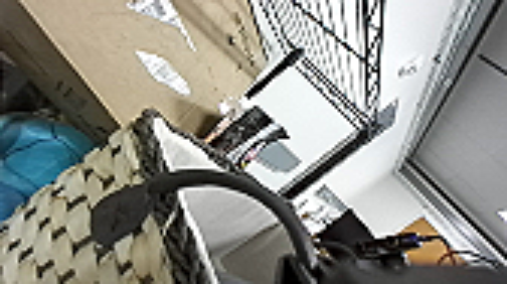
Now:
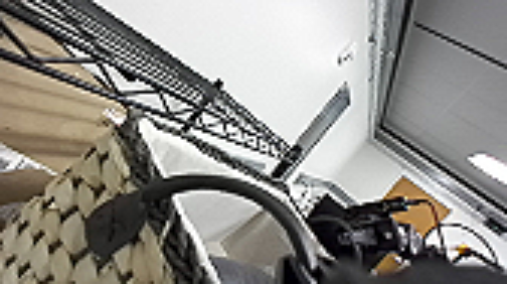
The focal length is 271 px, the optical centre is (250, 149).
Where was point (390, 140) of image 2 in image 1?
[416, 177]
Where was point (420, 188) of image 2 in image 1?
[439, 233]
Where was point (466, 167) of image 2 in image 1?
[493, 221]
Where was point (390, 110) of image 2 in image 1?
[424, 144]
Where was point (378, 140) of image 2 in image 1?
[403, 174]
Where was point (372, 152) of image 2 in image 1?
[394, 185]
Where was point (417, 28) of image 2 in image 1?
[481, 61]
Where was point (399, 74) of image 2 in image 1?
[447, 106]
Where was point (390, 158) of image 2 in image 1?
[412, 195]
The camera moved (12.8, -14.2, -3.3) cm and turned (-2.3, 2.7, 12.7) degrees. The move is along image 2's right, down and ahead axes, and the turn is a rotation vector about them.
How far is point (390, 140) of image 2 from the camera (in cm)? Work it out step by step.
Same point in image 1: (416, 177)
Lens distortion: small
Corrected for the turn = (416, 177) rotated by (2.3, -2.7, -12.7) degrees = (400, 131)
Parallax in x = 400 − 390 = 10 px
Pixels from centre = 400 − 250 = 150 px
Depth = (focal length × move right − pixels from centre × move ahead) / parallax = (271 × 12.8 − 150 × (-3.3)) / 10 = (3468.8 − (-495)) / 10 = 3963.8 / 10 = 396.4 cm
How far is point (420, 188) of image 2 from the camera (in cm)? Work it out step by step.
Same point in image 1: (439, 233)
Lens distortion: small
Corrected for the turn = (439, 233) rotated by (2.3, -2.7, -12.7) degrees = (431, 179)
Parallax in x = 431 − 420 = 11 px
Pixels from centre = 431 − 250 = 181 px
Depth = (focal length × move right − pixels from centre × move ahead) / parallax = (271 × 12.8 − 181 × (-3.3)) / 11 = (3468.8 − (-597.3)) / 11 = 4066.1 / 11 = 369.6 cm
